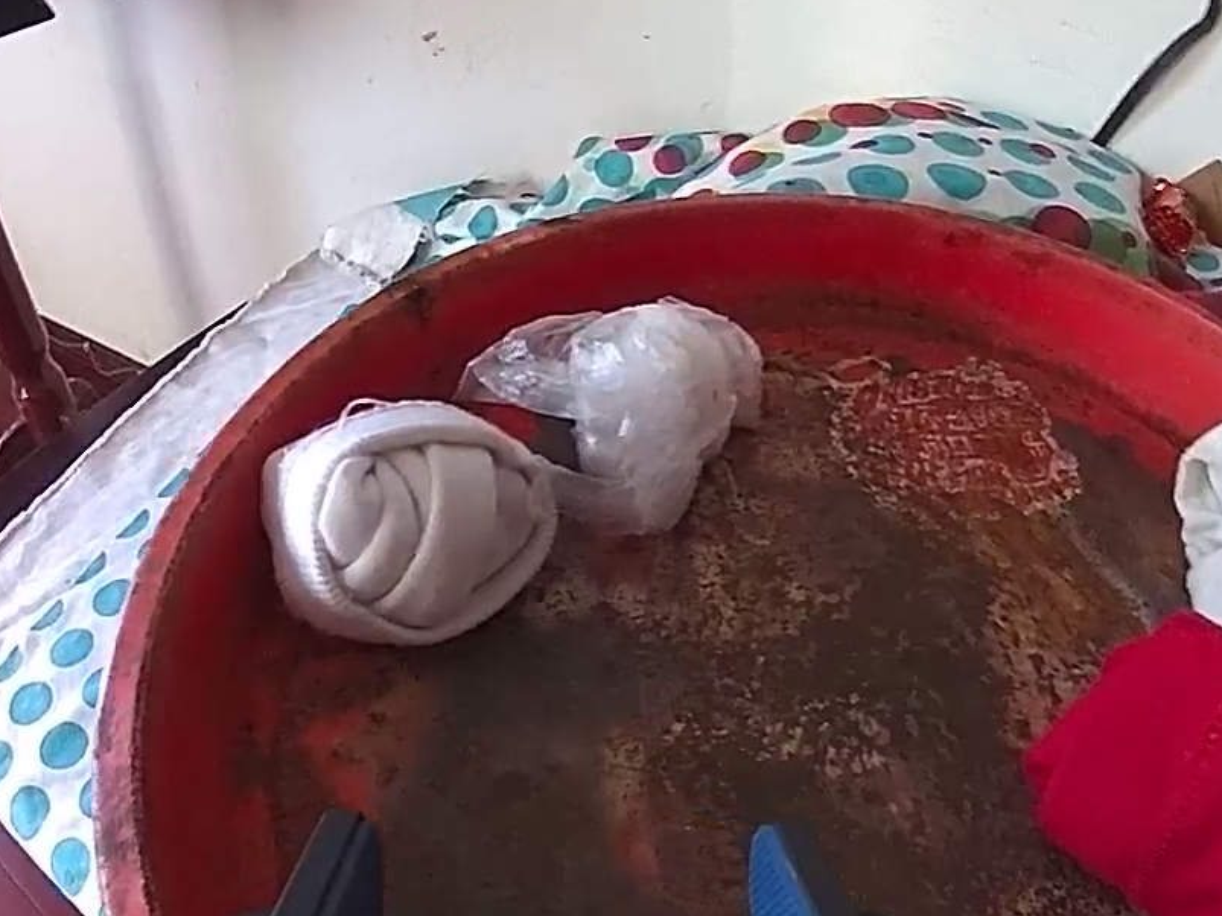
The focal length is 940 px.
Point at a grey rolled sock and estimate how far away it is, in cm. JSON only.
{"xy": [405, 522], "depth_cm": 17.6}
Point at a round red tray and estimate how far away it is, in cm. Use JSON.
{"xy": [215, 507], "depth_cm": 18.9}
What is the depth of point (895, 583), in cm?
21.4
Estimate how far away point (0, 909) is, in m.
0.754
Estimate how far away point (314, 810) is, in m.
0.177
